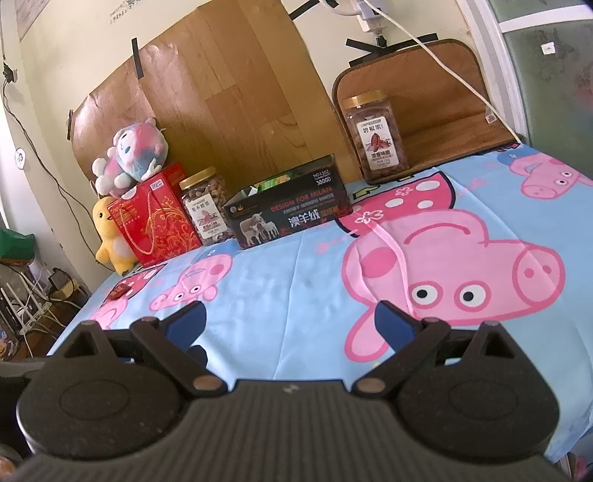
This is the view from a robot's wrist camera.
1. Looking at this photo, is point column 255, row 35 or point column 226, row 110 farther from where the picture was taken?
point column 226, row 110
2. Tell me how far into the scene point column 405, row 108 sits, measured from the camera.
52 cm
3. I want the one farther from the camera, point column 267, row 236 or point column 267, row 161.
point column 267, row 161
